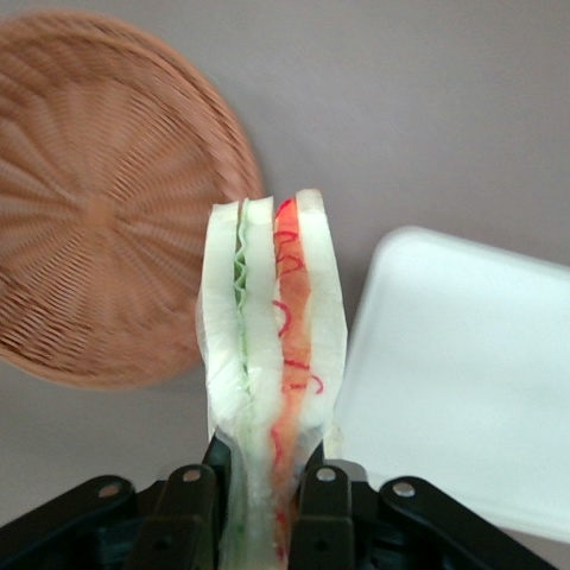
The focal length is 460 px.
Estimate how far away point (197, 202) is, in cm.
39.8
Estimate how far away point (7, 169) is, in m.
0.40
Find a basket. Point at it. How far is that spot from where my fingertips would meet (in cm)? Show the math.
Where the fingertips would meet: at (273, 438), depth ≈ 16.3 cm
Basket: at (83, 151), depth ≈ 39.1 cm
Ahead = object depth - fingertip depth = 39.1 - 16.3 = 22.8 cm
Right of the fingertips ≈ -17.9 cm
Down from the fingertips ≈ -17.2 cm
Straight-line distance = √(ahead² + right² + down²) = √(22.8² + (-17.9)² + (-17.2)²) = 33.7 cm
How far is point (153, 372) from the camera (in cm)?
39.3
